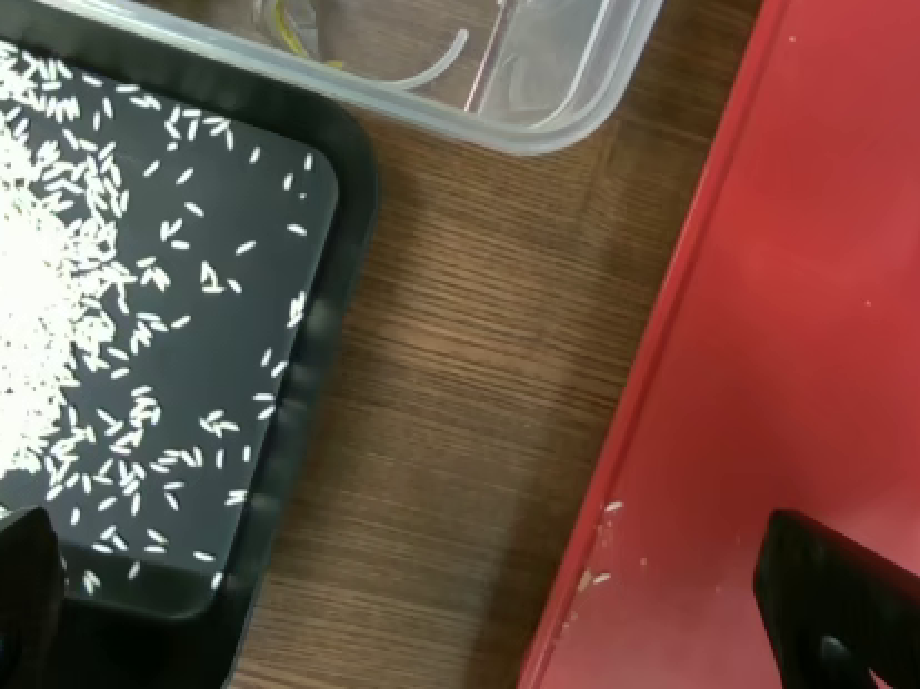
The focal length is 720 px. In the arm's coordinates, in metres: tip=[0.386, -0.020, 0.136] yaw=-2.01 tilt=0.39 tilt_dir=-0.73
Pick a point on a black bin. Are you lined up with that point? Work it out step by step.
Black bin: pixel (323, 290)
Spot straight below the gripper: (360, 355)
Offset right in the image ≈ -0.012 m
Offset up in the image ≈ 0.022 m
Image right, in the arm's axes = (cos(yaw), sin(yaw)) = (cos(-2.01), sin(-2.01)) = (-0.425, -0.905)
Image up, in the arm's axes = (-sin(yaw), cos(yaw)) = (0.905, -0.425)
Move = offset right * image right + offset up * image up = -0.012 * (-0.425, -0.905) + 0.022 * (0.905, -0.425) = (0.025, 0.002) m
Target = tip + move = (0.386, -0.020) + (0.025, 0.002) = (0.411, -0.018) m
Length of the move = sqrt(0.025^2 + 0.002^2) = 0.025 m
Lined up (within 0.02 m)? 0.025 >= 0.02, so no
